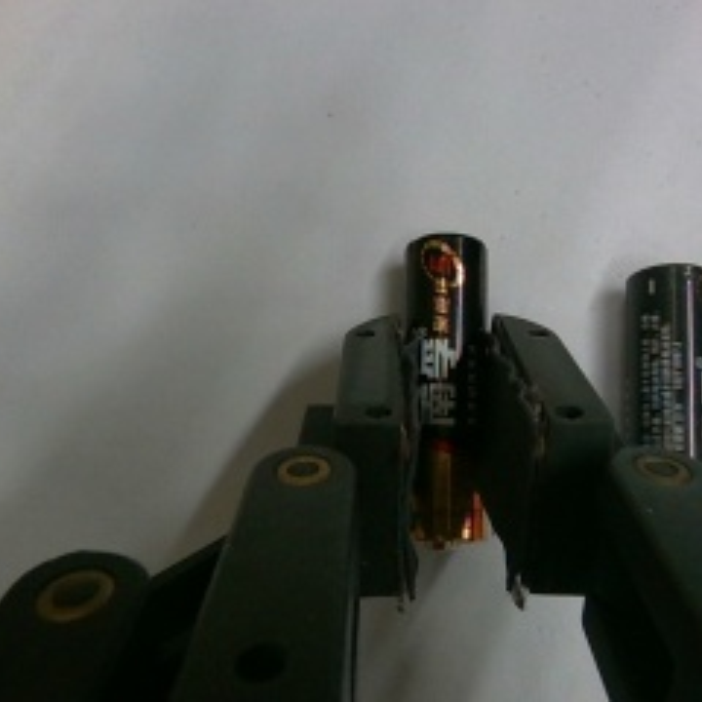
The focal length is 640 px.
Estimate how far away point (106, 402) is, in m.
0.10
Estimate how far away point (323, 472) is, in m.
0.06
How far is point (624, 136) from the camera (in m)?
0.12
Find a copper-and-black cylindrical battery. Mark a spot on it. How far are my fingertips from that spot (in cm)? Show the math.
Where the fingertips would meet: at (443, 388), depth ≈ 11.2 cm
Copper-and-black cylindrical battery: at (443, 264), depth ≈ 9.2 cm
Ahead = object depth - fingertip depth = 9.2 - 11.2 = -2.0 cm
Right of the fingertips ≈ -0.2 cm
Down from the fingertips ≈ -1.9 cm
Total distance = √(ahead² + right² + down²) = √((-2.0)² + (-0.2)² + (-1.9)²) = 2.8 cm
